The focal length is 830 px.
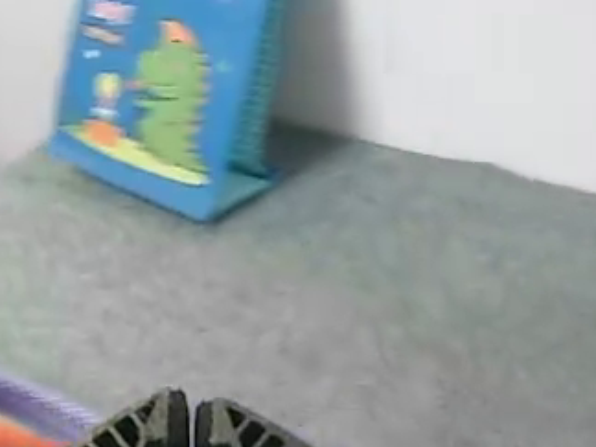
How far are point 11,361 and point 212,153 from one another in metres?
0.193

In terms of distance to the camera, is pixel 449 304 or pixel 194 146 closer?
pixel 449 304

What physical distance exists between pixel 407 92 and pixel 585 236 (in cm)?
16.7

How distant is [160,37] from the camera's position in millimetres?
605

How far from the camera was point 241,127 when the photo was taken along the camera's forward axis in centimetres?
57.0

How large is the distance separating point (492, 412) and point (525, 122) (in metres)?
0.222

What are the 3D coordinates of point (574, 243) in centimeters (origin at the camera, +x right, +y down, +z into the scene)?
(16.4, 1.2, 50.3)

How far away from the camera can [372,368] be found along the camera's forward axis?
0.442 meters

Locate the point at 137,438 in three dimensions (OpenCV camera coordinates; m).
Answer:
(-0.023, 0.030, 0.115)

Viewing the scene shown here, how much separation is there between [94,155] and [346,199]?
0.206 meters

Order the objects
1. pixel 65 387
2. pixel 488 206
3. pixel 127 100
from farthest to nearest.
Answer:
pixel 127 100 > pixel 488 206 > pixel 65 387

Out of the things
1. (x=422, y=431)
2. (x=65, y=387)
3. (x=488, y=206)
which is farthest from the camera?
(x=488, y=206)

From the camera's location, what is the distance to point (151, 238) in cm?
58.0

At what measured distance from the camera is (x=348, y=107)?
25.33 inches

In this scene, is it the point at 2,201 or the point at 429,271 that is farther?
the point at 2,201

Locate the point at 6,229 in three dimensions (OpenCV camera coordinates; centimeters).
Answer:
(-22.2, 0.4, 62.3)

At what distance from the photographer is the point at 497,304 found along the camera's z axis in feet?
1.539

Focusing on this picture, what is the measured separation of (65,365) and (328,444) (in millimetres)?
173

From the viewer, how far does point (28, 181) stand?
2.233 feet

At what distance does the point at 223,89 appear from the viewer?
1.872ft

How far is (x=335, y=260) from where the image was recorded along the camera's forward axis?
0.525 metres

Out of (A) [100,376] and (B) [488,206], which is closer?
(A) [100,376]

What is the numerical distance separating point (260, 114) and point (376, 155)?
9.9 cm
